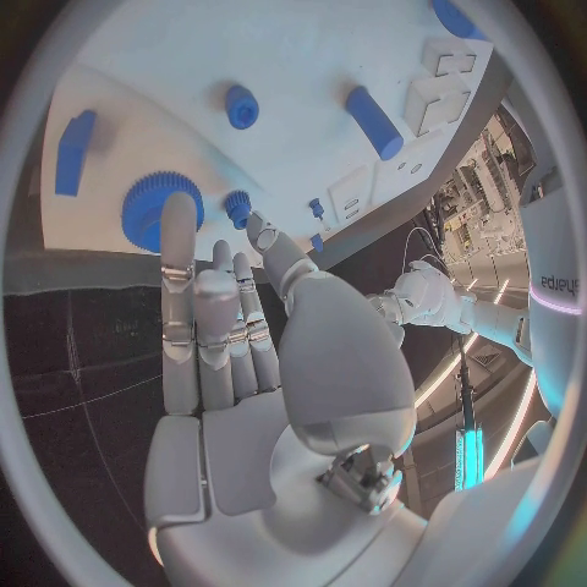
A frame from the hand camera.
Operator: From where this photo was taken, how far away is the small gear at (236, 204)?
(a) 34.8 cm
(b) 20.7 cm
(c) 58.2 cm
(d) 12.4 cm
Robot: (d)
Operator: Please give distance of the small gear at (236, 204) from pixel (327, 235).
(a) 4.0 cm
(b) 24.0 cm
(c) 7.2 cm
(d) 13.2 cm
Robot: (b)
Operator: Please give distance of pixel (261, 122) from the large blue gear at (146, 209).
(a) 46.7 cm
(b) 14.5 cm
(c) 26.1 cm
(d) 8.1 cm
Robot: (d)
